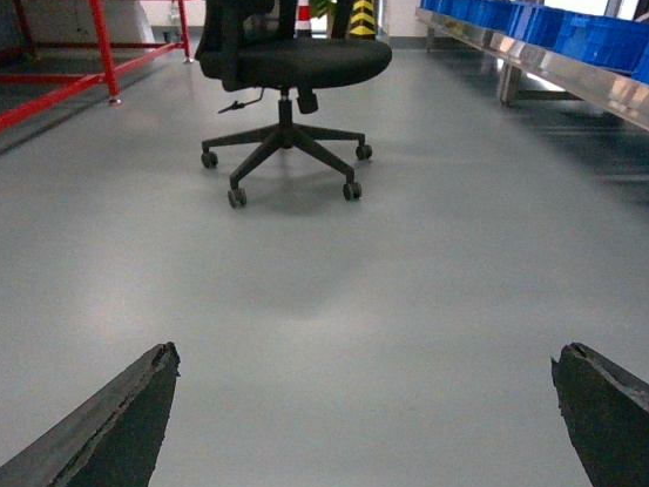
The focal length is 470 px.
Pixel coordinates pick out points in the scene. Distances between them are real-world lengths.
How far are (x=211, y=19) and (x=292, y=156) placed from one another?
0.605 metres

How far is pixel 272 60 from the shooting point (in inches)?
51.39

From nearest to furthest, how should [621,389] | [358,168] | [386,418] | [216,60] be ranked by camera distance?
1. [621,389]
2. [386,418]
3. [216,60]
4. [358,168]

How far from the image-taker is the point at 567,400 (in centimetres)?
9.5

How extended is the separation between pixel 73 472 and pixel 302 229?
129.5 cm

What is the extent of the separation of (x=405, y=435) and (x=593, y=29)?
1523 millimetres

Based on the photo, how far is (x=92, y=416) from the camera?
0.076m

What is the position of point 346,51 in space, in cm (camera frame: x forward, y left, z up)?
(147.0, -6.8, 60.1)

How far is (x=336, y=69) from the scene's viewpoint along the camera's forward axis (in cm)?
133.4

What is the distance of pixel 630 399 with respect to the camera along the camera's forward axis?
0.254ft

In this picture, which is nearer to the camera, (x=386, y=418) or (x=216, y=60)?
(x=386, y=418)

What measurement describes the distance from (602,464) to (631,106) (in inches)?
61.69

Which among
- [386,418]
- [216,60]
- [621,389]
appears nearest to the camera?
[621,389]

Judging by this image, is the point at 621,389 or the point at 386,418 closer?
the point at 621,389

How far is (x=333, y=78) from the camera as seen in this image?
133.8 centimetres

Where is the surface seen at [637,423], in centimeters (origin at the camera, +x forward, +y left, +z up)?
(7.5, -5.1, -2.9)

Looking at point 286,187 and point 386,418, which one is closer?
point 386,418

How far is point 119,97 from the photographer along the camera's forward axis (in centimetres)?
269.0

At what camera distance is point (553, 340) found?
964 mm

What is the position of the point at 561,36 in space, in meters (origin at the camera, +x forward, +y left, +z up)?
(1.776, -0.892, 0.779)

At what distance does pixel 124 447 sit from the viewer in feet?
0.263

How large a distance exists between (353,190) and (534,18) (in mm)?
1194

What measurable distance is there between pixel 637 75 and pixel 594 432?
1690mm
